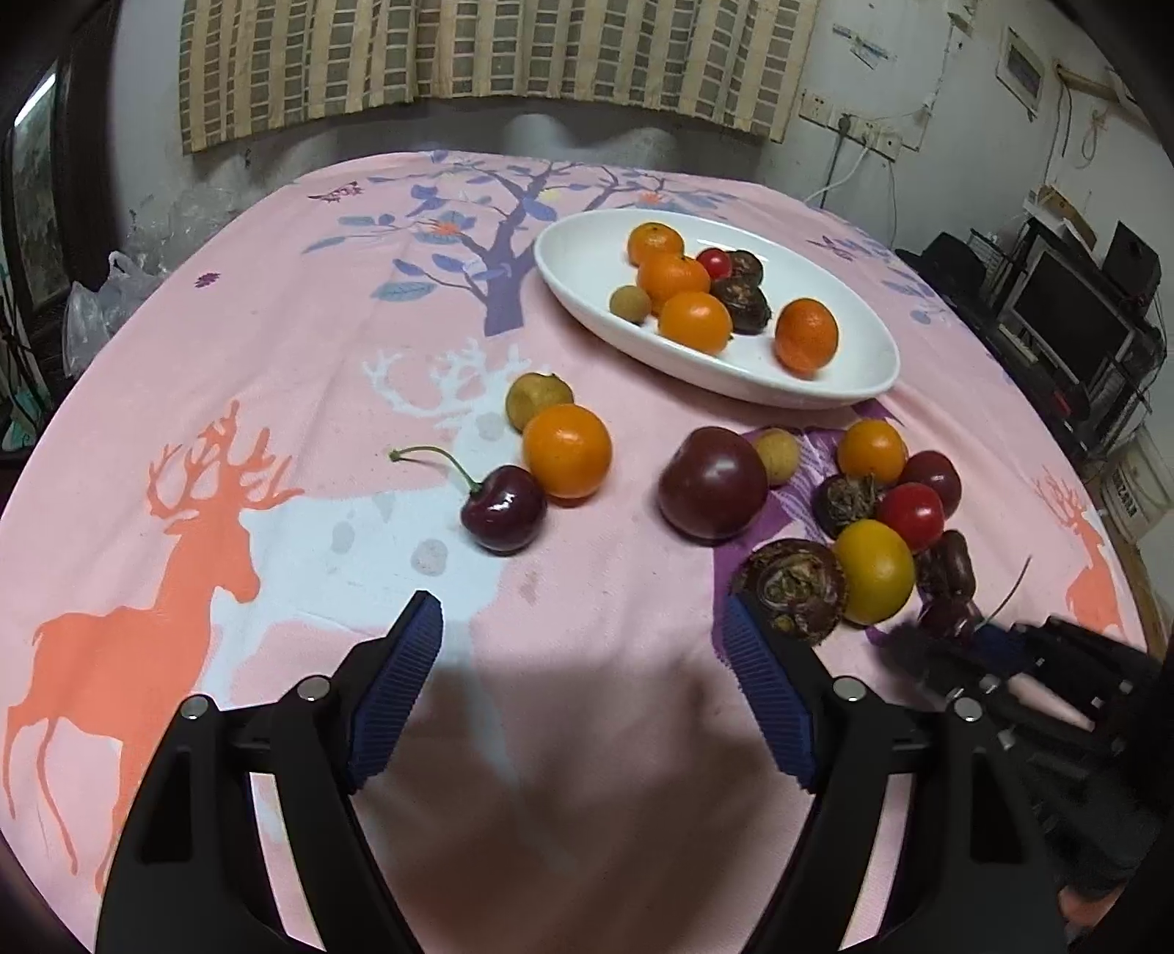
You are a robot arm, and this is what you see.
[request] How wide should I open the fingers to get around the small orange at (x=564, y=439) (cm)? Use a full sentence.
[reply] The physical width of the small orange at (x=564, y=439) comes out to 3.2 cm.
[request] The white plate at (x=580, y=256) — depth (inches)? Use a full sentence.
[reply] The distance between the lens and the white plate at (x=580, y=256) is 11.6 in.
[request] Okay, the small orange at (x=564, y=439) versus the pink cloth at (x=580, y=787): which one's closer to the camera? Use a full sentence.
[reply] The nearer to the camera, of the small orange at (x=564, y=439) and the pink cloth at (x=580, y=787), is the pink cloth.
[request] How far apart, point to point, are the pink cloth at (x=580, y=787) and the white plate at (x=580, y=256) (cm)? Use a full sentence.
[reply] The white plate at (x=580, y=256) lies at a distance from the pink cloth at (x=580, y=787) of about 31.1 cm.
